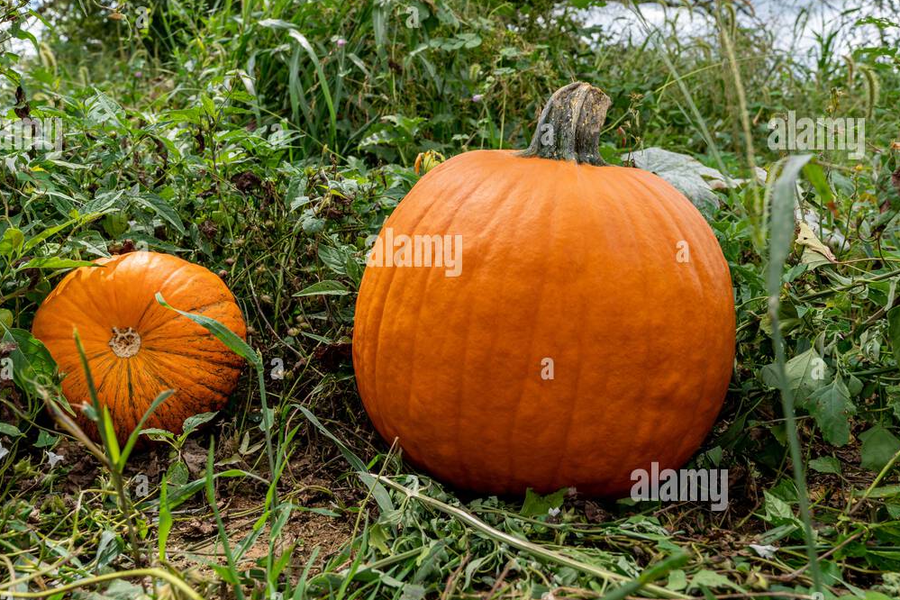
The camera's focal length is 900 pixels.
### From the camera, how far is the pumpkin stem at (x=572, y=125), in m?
0.763

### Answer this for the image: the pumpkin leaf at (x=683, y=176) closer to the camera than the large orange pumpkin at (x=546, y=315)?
No

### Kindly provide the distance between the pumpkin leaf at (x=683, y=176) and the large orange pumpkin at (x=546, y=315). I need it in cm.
37.5

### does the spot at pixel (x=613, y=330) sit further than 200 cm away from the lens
No

